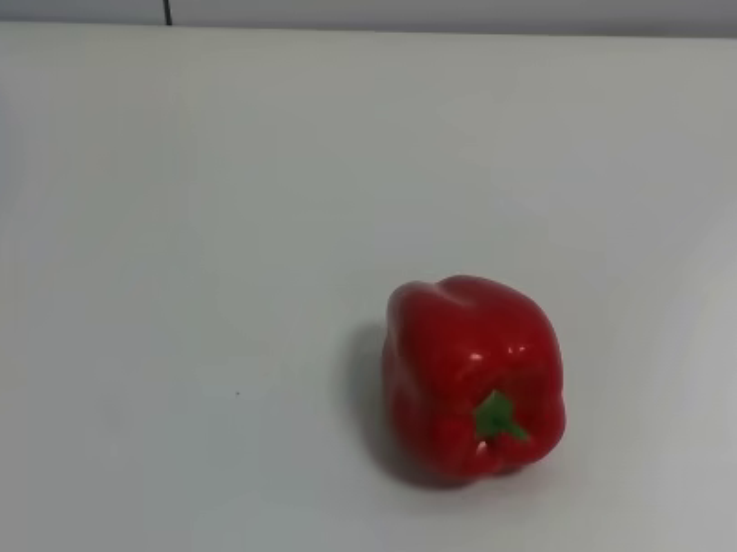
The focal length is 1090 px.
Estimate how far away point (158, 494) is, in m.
0.448
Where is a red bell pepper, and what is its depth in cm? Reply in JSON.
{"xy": [475, 380], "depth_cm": 42.0}
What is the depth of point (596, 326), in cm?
51.1
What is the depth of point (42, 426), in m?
0.468
